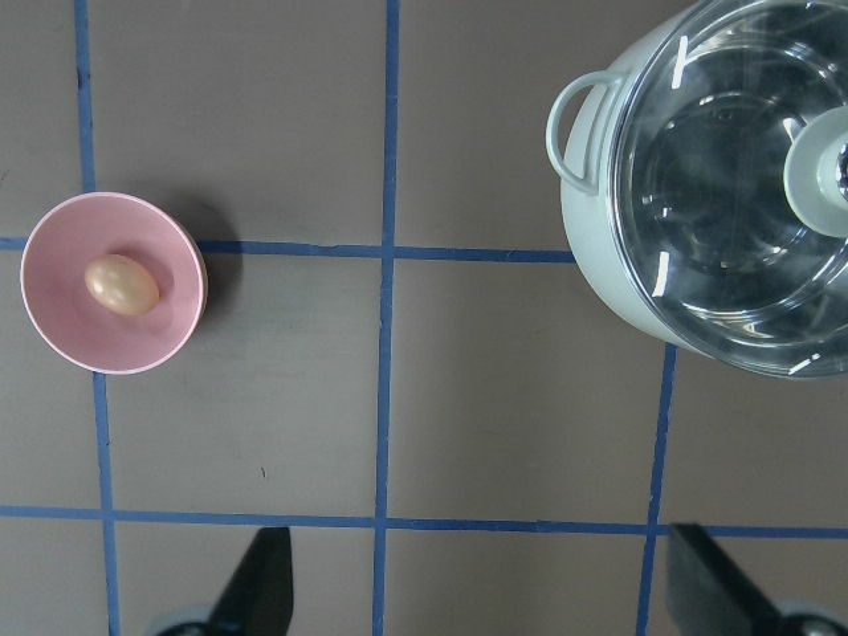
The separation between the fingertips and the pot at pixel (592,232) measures 0.289 meters.
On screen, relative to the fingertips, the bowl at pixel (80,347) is higher.
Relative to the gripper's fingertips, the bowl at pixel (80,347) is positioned 0.277 meters to the left, 0.004 meters up and 0.308 meters forward.
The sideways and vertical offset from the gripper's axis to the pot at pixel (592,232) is 0.097 meters to the right and 0.089 meters up.
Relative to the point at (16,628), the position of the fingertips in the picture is higher.
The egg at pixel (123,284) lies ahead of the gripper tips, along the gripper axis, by 0.326 meters.
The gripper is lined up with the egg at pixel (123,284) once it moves 0.250 meters to the left and 0.052 meters up.
